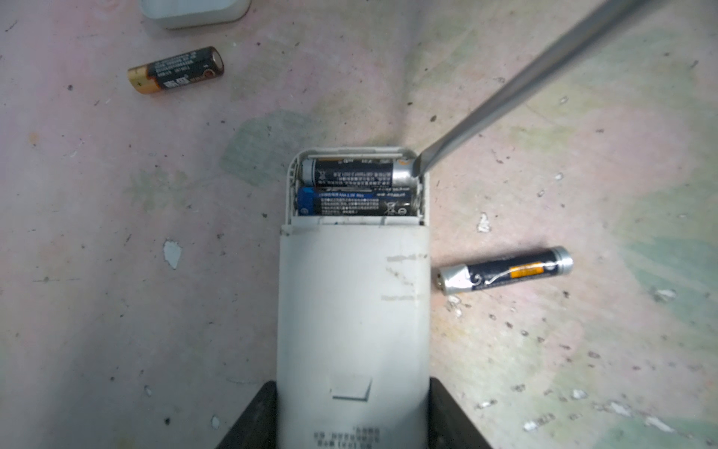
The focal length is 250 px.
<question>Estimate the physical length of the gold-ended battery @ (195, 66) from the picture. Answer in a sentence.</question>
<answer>Measured end to end, the gold-ended battery @ (195, 66) is approximately 0.045m.</answer>
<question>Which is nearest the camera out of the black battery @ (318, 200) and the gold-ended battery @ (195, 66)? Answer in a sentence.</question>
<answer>From the camera's viewpoint, the closer of the black battery @ (318, 200) and the gold-ended battery @ (195, 66) is the black battery.</answer>
